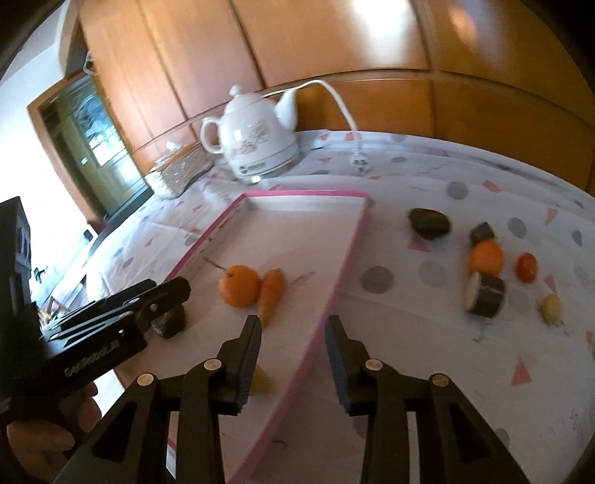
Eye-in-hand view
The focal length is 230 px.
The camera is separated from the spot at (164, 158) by 51.3cm.
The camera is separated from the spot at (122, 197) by 307.9cm.
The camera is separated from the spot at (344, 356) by 8.5cm.
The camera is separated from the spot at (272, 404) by 14.4cm.
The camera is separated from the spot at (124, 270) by 36.3cm.
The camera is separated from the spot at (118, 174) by 291.2cm.
